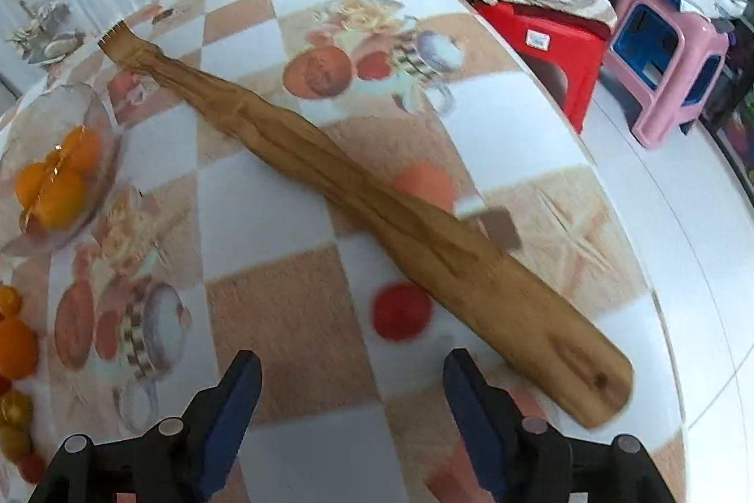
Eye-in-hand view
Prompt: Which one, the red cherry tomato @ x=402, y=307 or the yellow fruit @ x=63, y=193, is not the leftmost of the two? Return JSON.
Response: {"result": "the red cherry tomato"}

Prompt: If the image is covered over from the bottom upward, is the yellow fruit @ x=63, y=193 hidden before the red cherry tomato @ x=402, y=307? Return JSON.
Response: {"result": "no"}

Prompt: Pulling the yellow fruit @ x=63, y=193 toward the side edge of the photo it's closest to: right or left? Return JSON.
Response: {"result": "left"}

